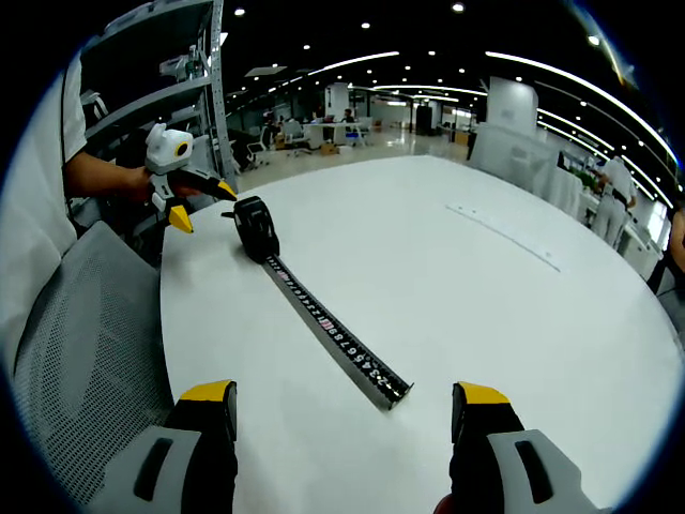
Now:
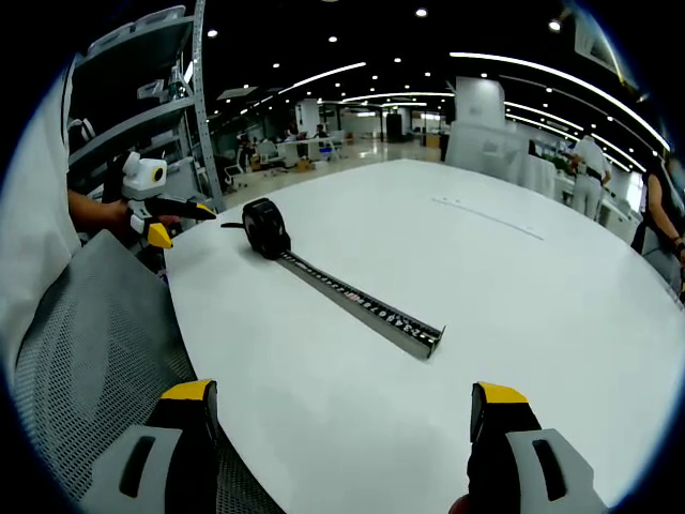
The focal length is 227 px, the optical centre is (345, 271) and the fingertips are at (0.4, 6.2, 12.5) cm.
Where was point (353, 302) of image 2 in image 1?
[325, 331]
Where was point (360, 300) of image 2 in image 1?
[332, 330]
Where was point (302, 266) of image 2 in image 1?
[284, 276]
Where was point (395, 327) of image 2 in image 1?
[360, 370]
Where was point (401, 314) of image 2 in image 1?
[372, 355]
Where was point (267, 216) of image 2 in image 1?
[253, 219]
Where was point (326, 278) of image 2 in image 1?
[305, 296]
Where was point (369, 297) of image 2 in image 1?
[343, 327]
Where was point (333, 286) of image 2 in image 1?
[309, 307]
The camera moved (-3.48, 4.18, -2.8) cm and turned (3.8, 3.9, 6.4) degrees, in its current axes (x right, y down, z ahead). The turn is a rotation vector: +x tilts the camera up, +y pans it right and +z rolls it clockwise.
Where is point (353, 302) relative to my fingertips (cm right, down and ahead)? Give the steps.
In image 1: (325, 331)
Lens distortion: small
Without the rotation = (325, 331) rotated by (-3.8, -3.9, -6.4) degrees = (317, 351)
Parallax in y = 351 − 302 = 49 px
Pixels from centre = 351 − 271 = 80 px
Depth = (focal length × move down − pixels from centre × move ahead) ÷ parallax = (227 × 4.18 − 80 × (-2.8)) ÷ 49 = (948.86 − (-224)) ÷ 49 = 1172.86 ÷ 49 = 23.9 cm
Right of the camera = (x − centre x) × depth ÷ focal length = (353 − 345) × 23.9 ÷ 227 = 0.8 cm
Down from the camera = (y − centre y) × depth ÷ focal length = (302 − 271) × 23.9 ÷ 227 = 3.3 cm
From the fingertips = (right, down, depth) − fingertips = (0.8, 3.3, 23.9) − (0.4, 6.2, 12.5) = (0.4, -2.9, 11.4) cm
Between the fingers? no
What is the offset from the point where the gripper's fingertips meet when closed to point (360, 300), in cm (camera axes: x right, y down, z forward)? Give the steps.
In image 1: (332, 330)
Lens distortion: small
Without the rotation = (332, 330) rotated by (-3.8, -3.9, -6.4) degrees = (324, 349)
Parallax in y = 349 − 300 = 49 px
Pixels from centre = 349 − 271 = 78 px
Depth = (focal length × move down − pixels from centre × move ahead) ÷ parallax = (227 × 4.18 − 78 × (-2.8)) ÷ 49 = (948.86 − (-218.4)) ÷ 49 = 1167.26 ÷ 49 = 23.8 cm
Right of the camera = (x − centre x) × depth ÷ focal length = (360 − 345) × 23.8 ÷ 227 = 1.6 cm
Down from the camera = (y − centre y) × depth ÷ focal length = (300 − 271) × 23.8 ÷ 227 = 3.0 cm
From the fingertips = (right, down, depth) − fingertips = (1.6, 3.0, 23.8) − (0.4, 6.2, 12.5) = (1.2, -3.2, 11.3) cm
Between the fingers? no
